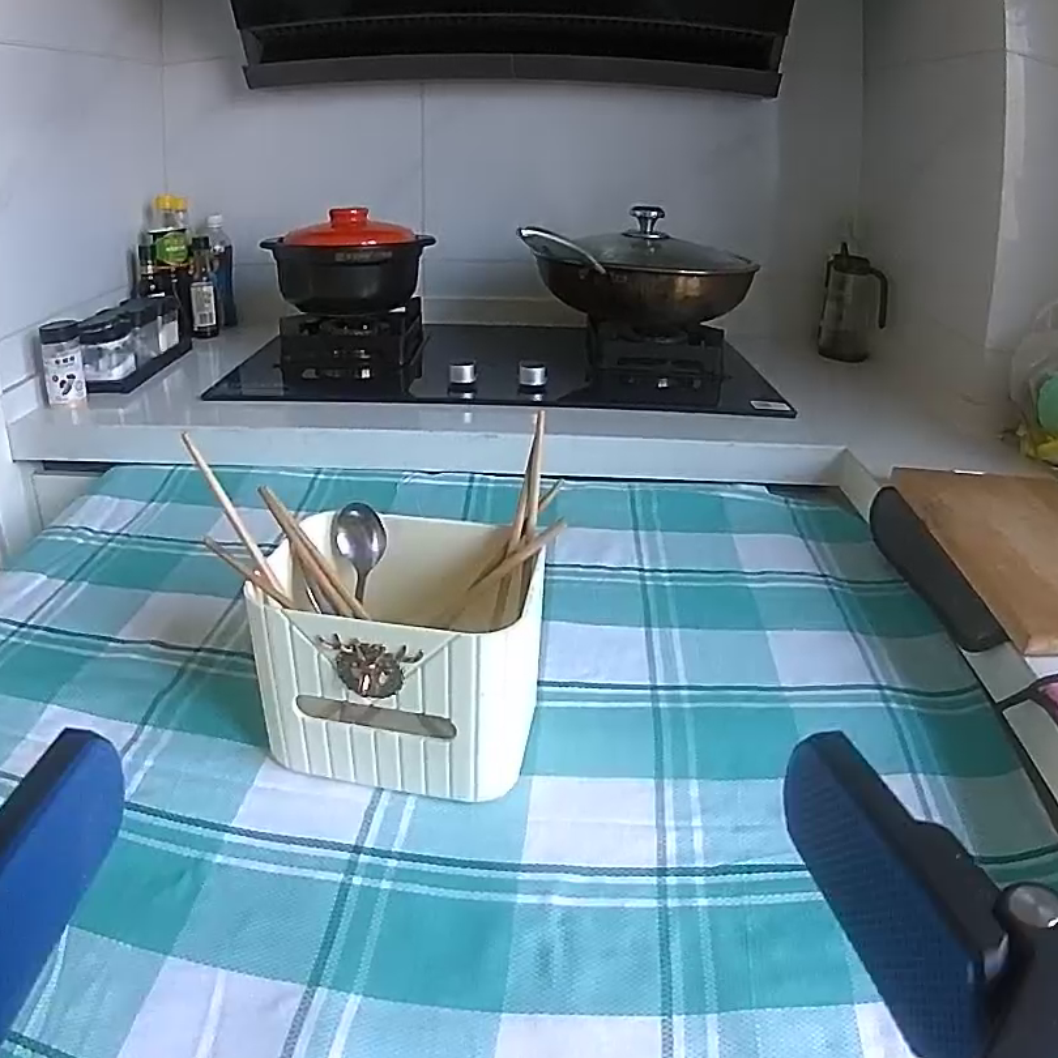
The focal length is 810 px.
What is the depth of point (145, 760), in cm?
48.4
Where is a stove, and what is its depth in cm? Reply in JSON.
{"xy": [396, 355], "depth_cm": 111.1}
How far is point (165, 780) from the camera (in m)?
0.467
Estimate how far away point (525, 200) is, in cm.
131.6
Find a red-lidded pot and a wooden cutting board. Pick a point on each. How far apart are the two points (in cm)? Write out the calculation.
Red-lidded pot: pixel (345, 267), depth ≈ 106.4 cm
Wooden cutting board: pixel (1041, 562), depth ≈ 53.9 cm
Difference in the image plane ≈ 73.7 cm
Depth difference = 106.4 - 53.9 = 52.5 cm
Total distance = √(difference in the image plane² + depth difference²) = √(73.7² + 52.5²) = 90.5 cm
